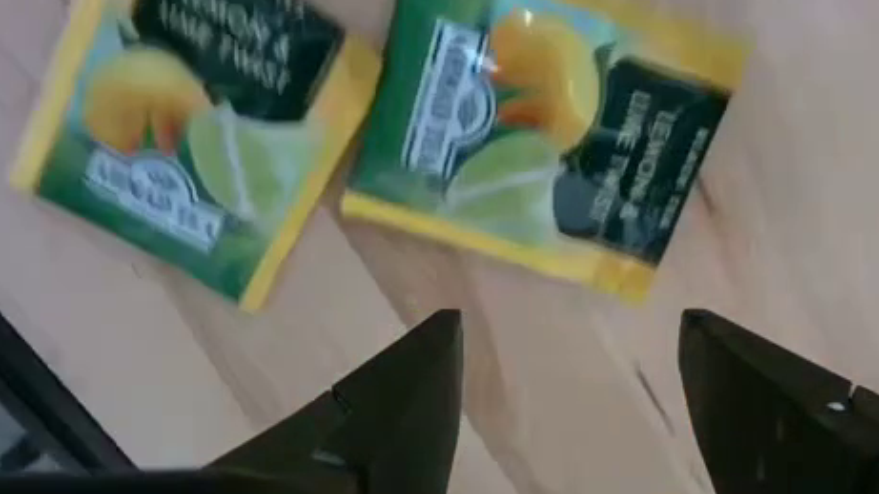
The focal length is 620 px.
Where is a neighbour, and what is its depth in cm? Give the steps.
Pixel: (195, 96)
Edges: (65, 33), (328, 175)
Size in pixels = sqrt((328 - 65)**2 + (175 - 33)**2) = 299 px
True size ~ 6.5 cm
Distance from the camera = focal length * true size / size in pixels = 620 * 6.5 / 299 = 13.5 cm
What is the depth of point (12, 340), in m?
0.169
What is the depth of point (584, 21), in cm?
13.3
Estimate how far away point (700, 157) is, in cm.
14.3
